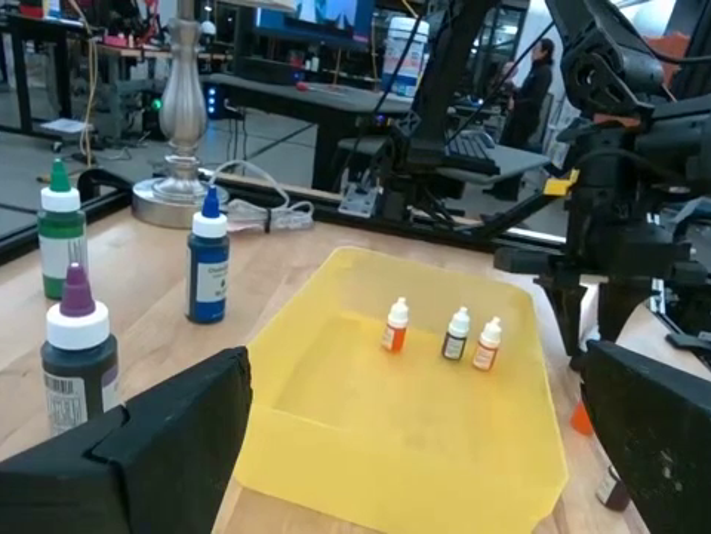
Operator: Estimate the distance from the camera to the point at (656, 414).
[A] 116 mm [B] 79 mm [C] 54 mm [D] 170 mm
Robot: [B] 79 mm
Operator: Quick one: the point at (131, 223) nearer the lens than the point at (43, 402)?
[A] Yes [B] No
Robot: [B] No
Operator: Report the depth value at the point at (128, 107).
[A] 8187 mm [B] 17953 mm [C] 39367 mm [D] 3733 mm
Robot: [D] 3733 mm
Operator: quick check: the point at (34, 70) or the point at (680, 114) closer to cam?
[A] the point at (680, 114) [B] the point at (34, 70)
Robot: [A] the point at (680, 114)
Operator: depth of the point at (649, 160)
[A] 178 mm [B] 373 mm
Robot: [B] 373 mm
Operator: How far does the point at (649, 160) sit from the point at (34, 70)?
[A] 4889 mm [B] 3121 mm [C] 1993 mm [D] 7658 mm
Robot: [A] 4889 mm
